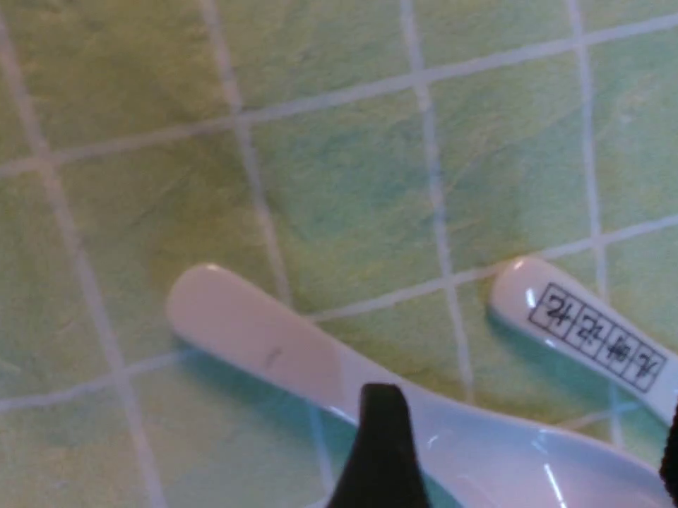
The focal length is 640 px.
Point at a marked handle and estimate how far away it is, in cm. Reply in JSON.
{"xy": [595, 331], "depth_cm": 15.4}
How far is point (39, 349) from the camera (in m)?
0.132
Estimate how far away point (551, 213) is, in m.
0.155
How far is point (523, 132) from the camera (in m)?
0.149
